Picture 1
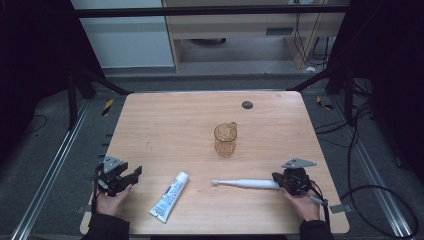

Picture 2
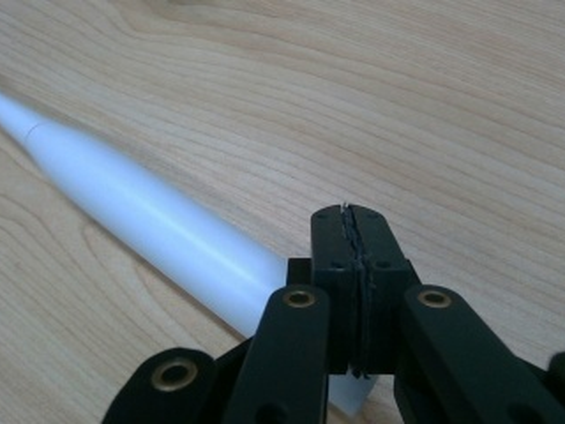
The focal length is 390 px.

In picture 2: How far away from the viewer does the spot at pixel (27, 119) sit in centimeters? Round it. Approx. 17 centimetres.
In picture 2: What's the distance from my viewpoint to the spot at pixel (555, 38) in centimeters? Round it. Approx. 16 centimetres.
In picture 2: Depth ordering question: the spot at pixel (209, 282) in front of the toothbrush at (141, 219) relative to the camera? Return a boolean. True
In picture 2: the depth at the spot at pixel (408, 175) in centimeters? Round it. Approx. 14 centimetres.
